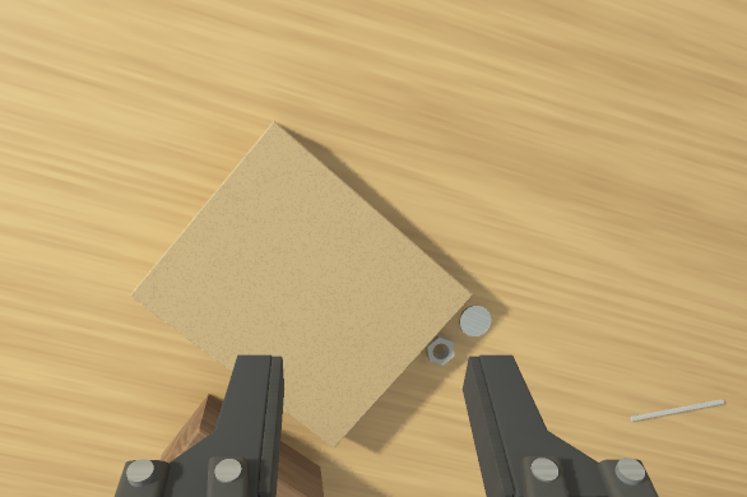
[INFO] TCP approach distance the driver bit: 169 millimeters
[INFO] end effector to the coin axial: 187 millimeters
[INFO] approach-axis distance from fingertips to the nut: 175 millimeters
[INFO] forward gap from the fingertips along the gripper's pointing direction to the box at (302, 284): 173 millimeters
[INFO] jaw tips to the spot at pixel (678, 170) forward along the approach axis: 237 millimeters
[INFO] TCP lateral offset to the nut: right 60 millimeters
